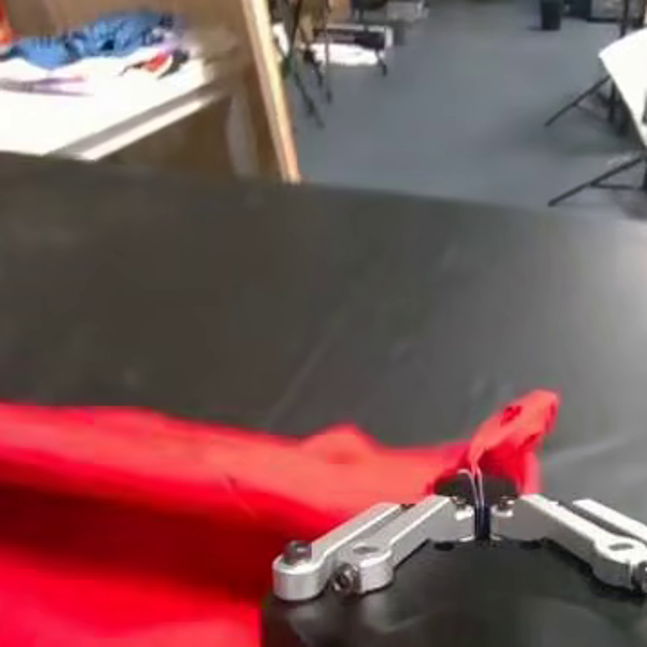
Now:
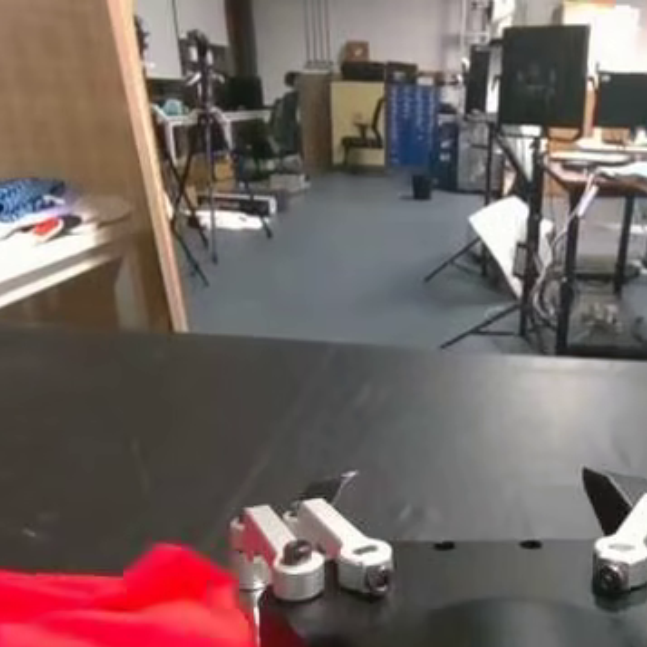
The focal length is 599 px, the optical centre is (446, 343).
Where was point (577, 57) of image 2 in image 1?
out of view
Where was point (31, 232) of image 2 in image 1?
[143, 69]
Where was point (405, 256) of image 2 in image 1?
[526, 96]
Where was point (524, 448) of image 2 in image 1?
[616, 328]
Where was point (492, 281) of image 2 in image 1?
[619, 128]
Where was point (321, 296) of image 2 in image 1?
[435, 139]
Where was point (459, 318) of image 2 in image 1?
[578, 168]
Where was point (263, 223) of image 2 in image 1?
[378, 58]
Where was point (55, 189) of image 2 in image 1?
[164, 21]
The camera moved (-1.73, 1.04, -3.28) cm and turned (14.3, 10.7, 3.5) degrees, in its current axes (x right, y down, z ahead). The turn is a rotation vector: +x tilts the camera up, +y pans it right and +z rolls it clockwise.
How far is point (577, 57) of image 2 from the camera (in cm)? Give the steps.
In image 1: out of view, so can't triangulate
Estimated depth: about 193.5 cm
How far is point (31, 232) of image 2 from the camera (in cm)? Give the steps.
In image 1: (143, 69)
Lens distortion: small
Corrected for the turn = (143, 69) rotated by (-14.3, -10.7, -3.5) degrees = (5, 236)
Parallax in x = 5 - 31 = -26 px
Pixels from centre = 5 - 446 = -441 px
Depth = (focal length * move right - pixels from centre * move ahead) / parallax = (599 * (-1.73) - (-441) * (-3.28)) / (-26) = (-1036.27 - 1446.48) / (-26) = -2482.75 / (-26) = 95.5 cm
